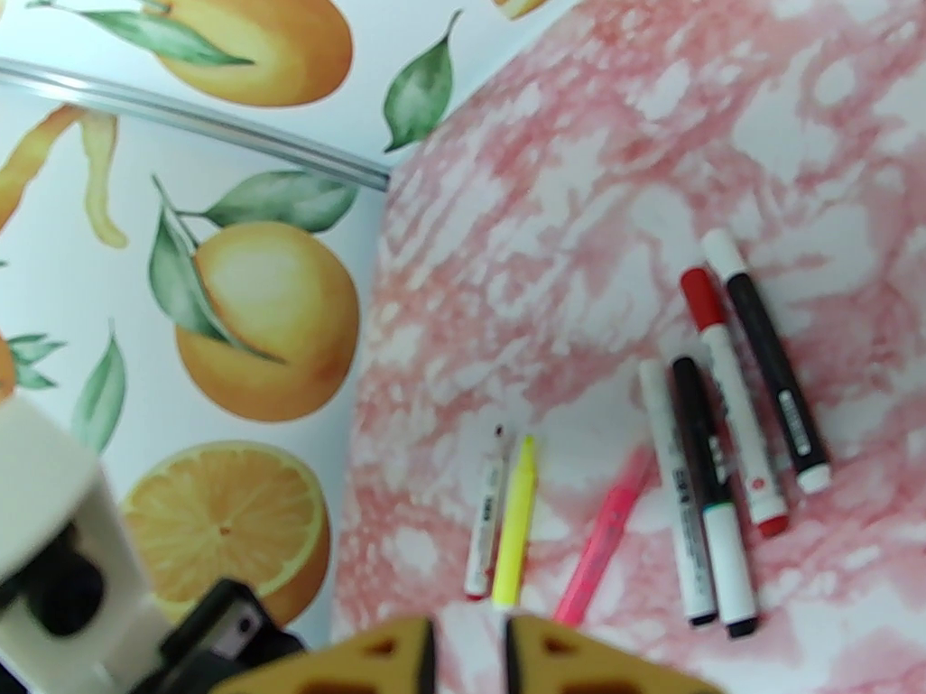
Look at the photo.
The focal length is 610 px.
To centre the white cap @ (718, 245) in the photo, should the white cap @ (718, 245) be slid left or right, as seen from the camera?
left

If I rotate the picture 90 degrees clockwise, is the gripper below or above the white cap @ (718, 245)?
above

